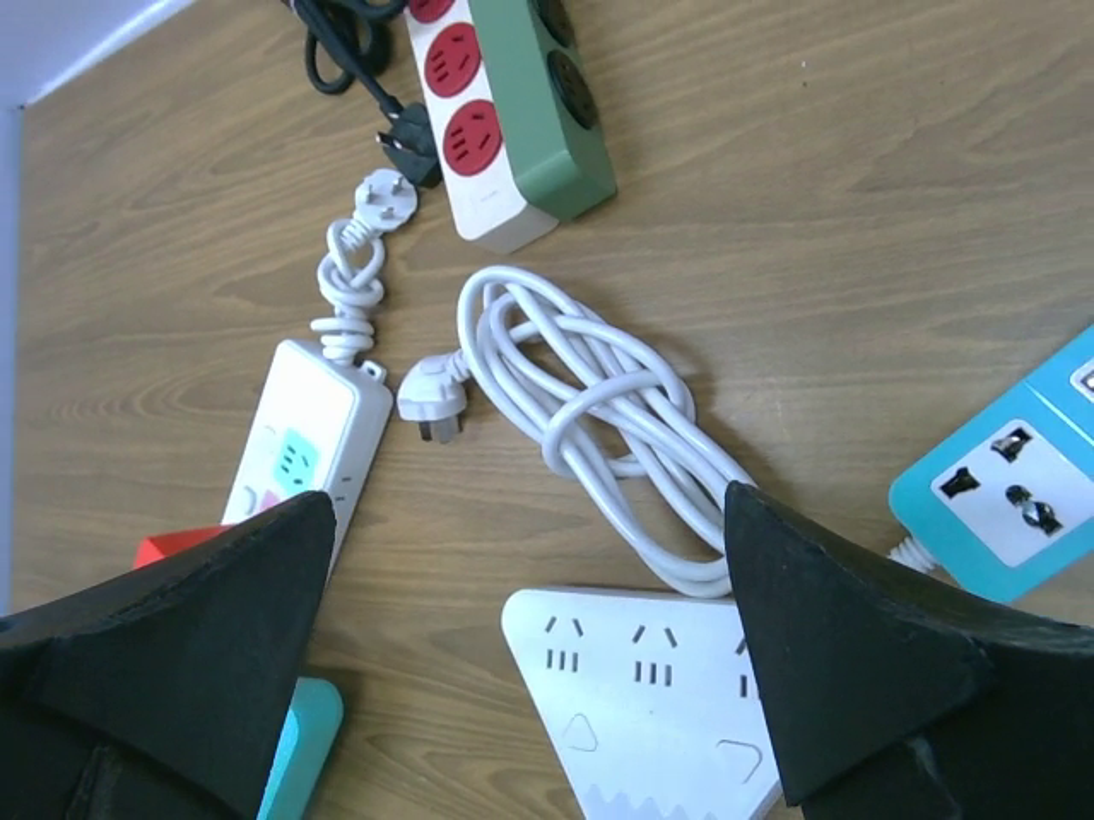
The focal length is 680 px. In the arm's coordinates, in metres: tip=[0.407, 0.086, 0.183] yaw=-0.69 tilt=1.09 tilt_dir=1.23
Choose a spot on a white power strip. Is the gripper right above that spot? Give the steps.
White power strip: pixel (320, 417)
Spot straight below the gripper: (748, 493)
Gap right in the picture ≈ -0.225 m
Gap up in the picture ≈ 0.045 m
Picture right, in the arm's axes = (cos(yaw), sin(yaw)) = (cos(-0.69), sin(-0.69)) = (0.771, -0.637)
Picture up, in the arm's axes = (-sin(yaw), cos(yaw)) = (0.637, 0.771)
Move = gap right × picture right + gap up × picture up = -0.225 × (0.771, -0.637) + 0.045 × (0.637, 0.771) = (-0.145, 0.178) m
New position = tip + move = (0.407, 0.086) + (-0.145, 0.178) = (0.262, 0.264) m
Length of the move = √((-0.145)² + 0.178²) = 0.230 m
Lined up (within 0.02 m)? 0.230 ≥ 0.02, so no
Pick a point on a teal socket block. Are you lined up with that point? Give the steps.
Teal socket block: pixel (559, 161)
Spot straight below the gripper: (748, 493)
Gap right in the picture ≈ -0.054 m
Gap up in the picture ≈ 0.138 m
Picture right, in the arm's axes = (cos(yaw), sin(yaw)) = (cos(-0.69), sin(-0.69)) = (0.771, -0.637)
Picture up, in the arm's axes = (-sin(yaw), cos(yaw)) = (0.637, 0.771)
Move = gap right × picture right + gap up × picture up = -0.054 × (0.771, -0.637) + 0.138 × (0.637, 0.771) = (0.046, 0.141) m
New position = tip + move = (0.407, 0.086) + (0.046, 0.141) = (0.453, 0.227) m
Length of the move = √(0.046² + 0.141²) = 0.148 m
Lined up (within 0.02 m)? 0.148 ≥ 0.02, so no
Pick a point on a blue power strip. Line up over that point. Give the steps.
Blue power strip: pixel (997, 503)
Spot straight below the gripper: (748, 493)
Gap right in the picture ≈ 0.087 m
Gap up in the picture ≈ -0.003 m
Picture right, in the arm's axes = (cos(yaw), sin(yaw)) = (cos(-0.69), sin(-0.69)) = (0.771, -0.637)
Picture up, in the arm's axes = (-sin(yaw), cos(yaw)) = (0.637, 0.771)
Move = gap right × picture right + gap up × picture up = 0.087 × (0.771, -0.637) + (-0.003) × (0.637, 0.771) = (0.065, -0.058) m
New position = tip + move = (0.407, 0.086) + (0.065, -0.058) = (0.472, 0.028) m
Length of the move = √(0.065² + (-0.058)²) = 0.087 m
Lined up before moving (within 0.02 m)? 0.087 ≥ 0.02, so no
